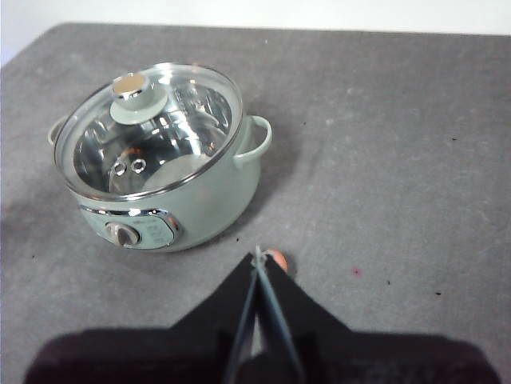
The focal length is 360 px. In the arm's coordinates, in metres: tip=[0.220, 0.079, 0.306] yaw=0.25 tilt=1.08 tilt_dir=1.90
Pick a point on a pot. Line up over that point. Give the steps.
Pot: at (200, 201)
Going straight down, the gripper lands: below the image
Gap right in the image ≈ -0.096 m
Gap up in the image ≈ 0.190 m
Image right, in the arm's axes = (cos(yaw), sin(yaw)) = (cos(0.25), sin(0.25)) = (0.969, 0.247)
Image up, in the arm's axes = (-sin(yaw), cos(yaw)) = (-0.247, 0.969)
Move = gap right · image right + gap up · image up = -0.096 · (0.969, 0.247) + 0.190 · (-0.247, 0.969) = (-0.140, 0.160) m
New position = tip + move = (0.220, 0.079) + (-0.140, 0.160) = (0.080, 0.239) m
Distance to move = √((-0.140)² + 0.160²) = 0.213 m
Lined up before the move (within 0.02 m)? 0.213 ≥ 0.02, so no
